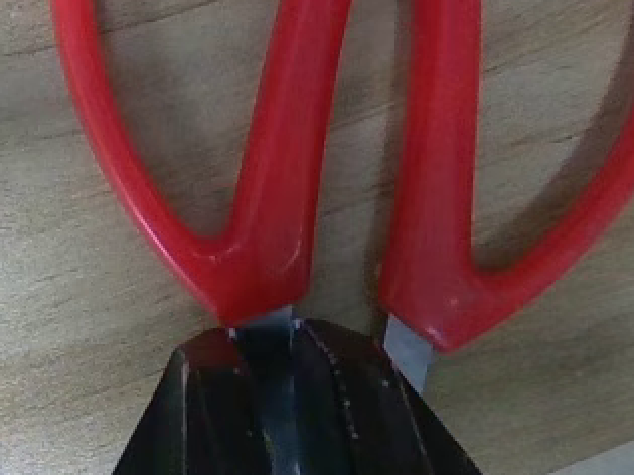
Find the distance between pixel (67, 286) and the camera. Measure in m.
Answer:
Roughly 0.105m.
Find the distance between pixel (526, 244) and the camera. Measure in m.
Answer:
Roughly 0.116m.
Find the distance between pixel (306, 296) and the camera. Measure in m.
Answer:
Roughly 0.109m.
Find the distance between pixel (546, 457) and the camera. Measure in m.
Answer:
Roughly 0.120m.
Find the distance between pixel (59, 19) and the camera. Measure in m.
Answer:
Roughly 0.097m.
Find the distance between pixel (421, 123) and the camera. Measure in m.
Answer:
Roughly 0.105m.
